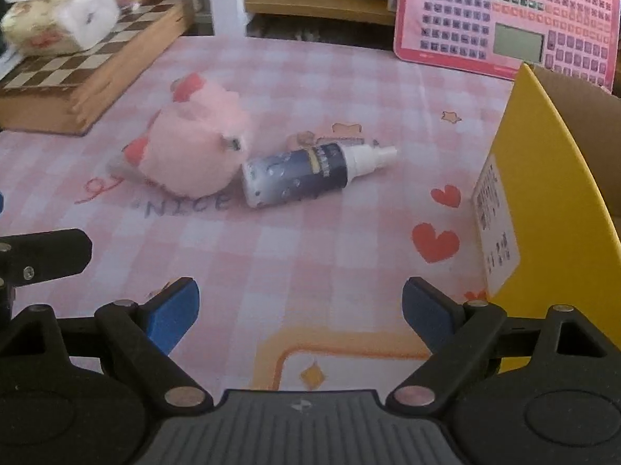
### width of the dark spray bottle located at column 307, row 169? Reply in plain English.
The dark spray bottle located at column 307, row 169 measures 36 millimeters across.

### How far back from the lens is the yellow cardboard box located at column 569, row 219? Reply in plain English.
Relative to the camera, the yellow cardboard box located at column 569, row 219 sits at a depth of 139 millimeters.

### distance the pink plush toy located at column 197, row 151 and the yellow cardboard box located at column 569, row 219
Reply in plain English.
Going straight from the pink plush toy located at column 197, row 151 to the yellow cardboard box located at column 569, row 219 covers 210 millimeters.

